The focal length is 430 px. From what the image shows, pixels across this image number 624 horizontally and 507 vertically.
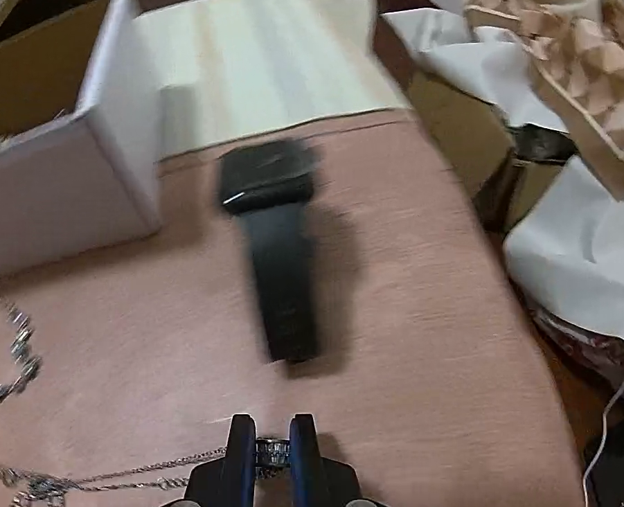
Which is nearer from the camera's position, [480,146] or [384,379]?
[384,379]

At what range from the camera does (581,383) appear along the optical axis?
52.7 centimetres

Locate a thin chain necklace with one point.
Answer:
(100,483)

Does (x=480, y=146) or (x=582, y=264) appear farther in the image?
(x=480, y=146)

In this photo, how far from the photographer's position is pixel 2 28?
1450mm

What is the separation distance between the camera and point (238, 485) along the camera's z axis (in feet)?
0.250

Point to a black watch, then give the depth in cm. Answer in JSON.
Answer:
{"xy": [277, 236], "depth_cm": 11.8}

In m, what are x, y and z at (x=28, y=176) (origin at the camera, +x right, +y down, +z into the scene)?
(-0.097, -0.031, 0.125)

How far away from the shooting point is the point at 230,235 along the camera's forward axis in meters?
0.169

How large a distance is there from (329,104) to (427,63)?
523mm

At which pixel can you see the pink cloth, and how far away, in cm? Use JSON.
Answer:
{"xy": [413, 332], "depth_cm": 14.4}

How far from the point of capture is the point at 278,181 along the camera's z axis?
0.395 feet

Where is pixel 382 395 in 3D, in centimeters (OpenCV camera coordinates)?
(2.4, 4.6, 13.3)

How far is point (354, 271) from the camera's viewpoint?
158mm

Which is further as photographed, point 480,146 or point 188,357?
point 480,146

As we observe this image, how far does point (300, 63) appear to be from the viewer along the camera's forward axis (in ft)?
0.766

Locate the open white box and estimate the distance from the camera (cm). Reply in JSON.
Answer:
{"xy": [12, 193], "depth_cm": 12.8}

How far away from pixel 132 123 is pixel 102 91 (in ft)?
0.100

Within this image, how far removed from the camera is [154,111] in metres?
0.197

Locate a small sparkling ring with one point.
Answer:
[271, 452]

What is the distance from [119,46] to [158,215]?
0.075 m

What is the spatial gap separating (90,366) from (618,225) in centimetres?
59.4
